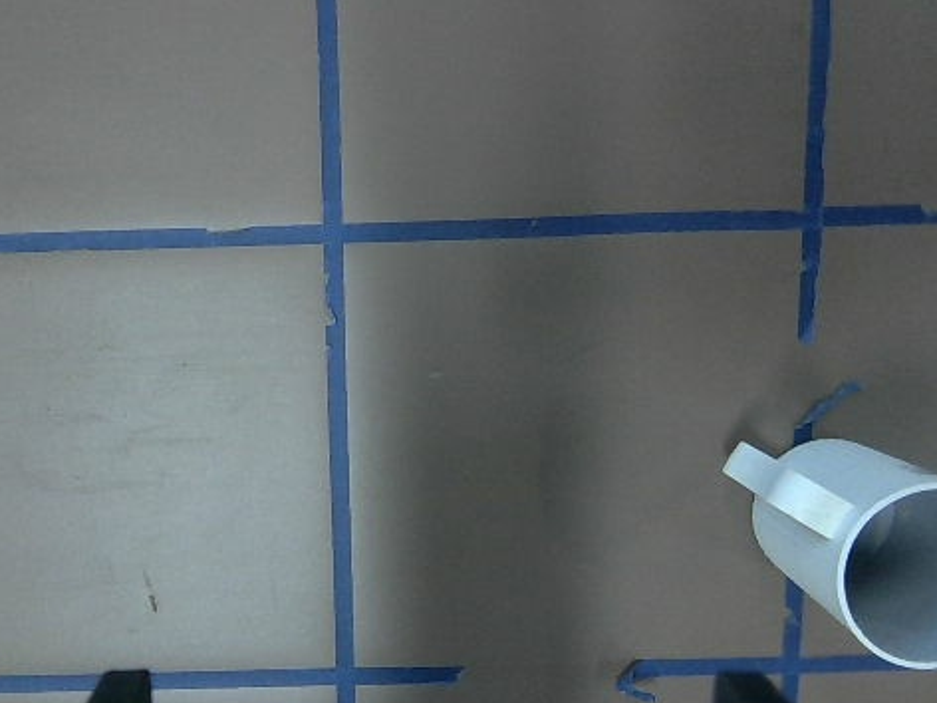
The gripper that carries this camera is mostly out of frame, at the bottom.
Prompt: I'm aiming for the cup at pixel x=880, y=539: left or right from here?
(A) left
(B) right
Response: B

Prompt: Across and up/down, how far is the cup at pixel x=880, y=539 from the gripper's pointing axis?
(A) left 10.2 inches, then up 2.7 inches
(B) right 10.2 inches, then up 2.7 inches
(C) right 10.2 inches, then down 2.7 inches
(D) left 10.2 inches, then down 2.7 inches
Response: C

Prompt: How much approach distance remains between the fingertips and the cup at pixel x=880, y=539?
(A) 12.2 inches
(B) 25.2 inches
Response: A

